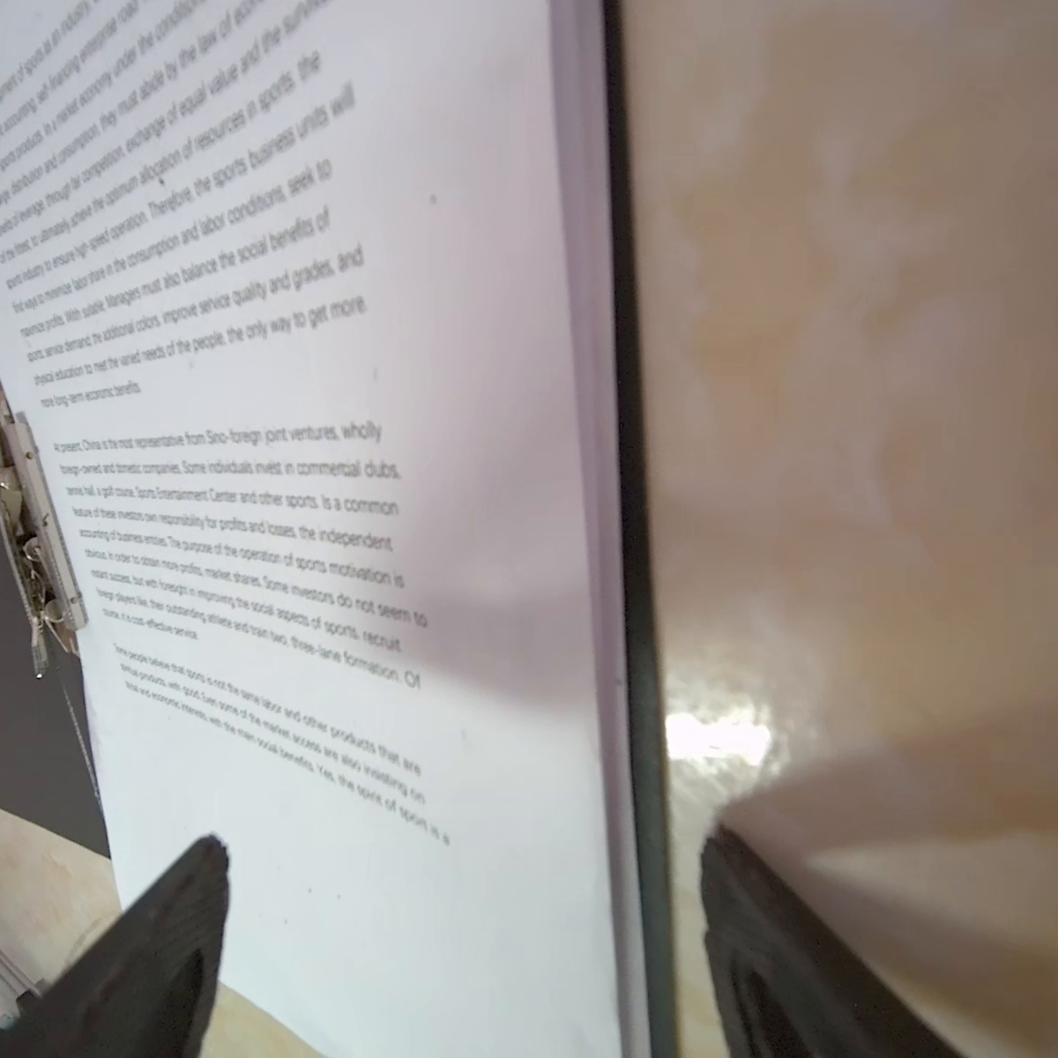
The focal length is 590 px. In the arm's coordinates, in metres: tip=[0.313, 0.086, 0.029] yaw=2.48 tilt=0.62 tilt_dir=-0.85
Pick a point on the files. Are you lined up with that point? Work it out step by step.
Files: pixel (355, 548)
Going straight down, the gripper lands at: (518, 786)
Gap right in the picture ≈ -0.037 m
Gap up in the picture ≈ 0.036 m
Picture right, in the arm's axes = (cos(yaw), sin(yaw)) = (cos(2.48), sin(2.48)) = (-0.789, 0.614)
Picture up, in the arm's axes = (-sin(yaw), cos(yaw)) = (-0.614, -0.789)
Move = gap right × picture right + gap up × picture up = -0.037 × (-0.789, 0.614) + 0.036 × (-0.614, -0.789) = (0.007, -0.051) m
Goal = tip + move = (0.313, 0.086) + (0.007, -0.051) = (0.320, 0.035) m
Length of the move = √(0.007² + (-0.051)²) = 0.051 m
Lined up (within 0.02 m)? 0.051 ≥ 0.02, so no
